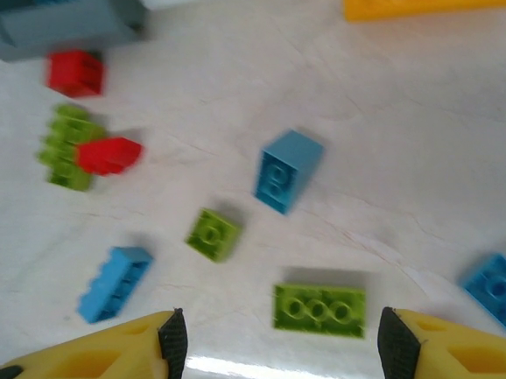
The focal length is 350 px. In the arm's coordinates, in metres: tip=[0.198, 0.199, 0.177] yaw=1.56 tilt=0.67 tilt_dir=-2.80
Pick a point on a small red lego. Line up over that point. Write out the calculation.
Small red lego: pixel (76, 72)
Where the gripper would land: (340, 281)
Error right in the image ≈ -0.227 m
Error up in the image ≈ 0.186 m
Image right, in the arm's axes = (cos(yaw), sin(yaw)) = (cos(1.56), sin(1.56)) = (0.011, 1.000)
Image up, in the arm's axes = (-sin(yaw), cos(yaw)) = (-1.000, 0.011)
Move = error right × image right + error up × image up = -0.227 × (0.011, 1.000) + 0.186 × (-1.000, 0.011) = (-0.188, -0.225) m
Target = tip + move = (0.198, 0.199) + (-0.188, -0.225) = (0.010, -0.026) m
Length of the move = √((-0.188)² + (-0.225)²) = 0.293 m
Lined up before moving (within 0.02 m)? 0.293 ≥ 0.02, so no
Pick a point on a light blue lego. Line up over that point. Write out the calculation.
Light blue lego: pixel (291, 159)
Where the gripper would land: (340, 281)
Error right in the image ≈ -0.027 m
Error up in the image ≈ 0.085 m
Image right, in the arm's axes = (cos(yaw), sin(yaw)) = (cos(1.56), sin(1.56)) = (0.011, 1.000)
Image up, in the arm's axes = (-sin(yaw), cos(yaw)) = (-1.000, 0.011)
Move = error right × image right + error up × image up = -0.027 × (0.011, 1.000) + 0.085 × (-1.000, 0.011) = (-0.085, -0.026) m
Target = tip + move = (0.198, 0.199) + (-0.085, -0.026) = (0.113, 0.173) m
Length of the move = √((-0.085)² + (-0.026)²) = 0.089 m
Lined up before moving (within 0.02 m)? 0.089 ≥ 0.02, so no
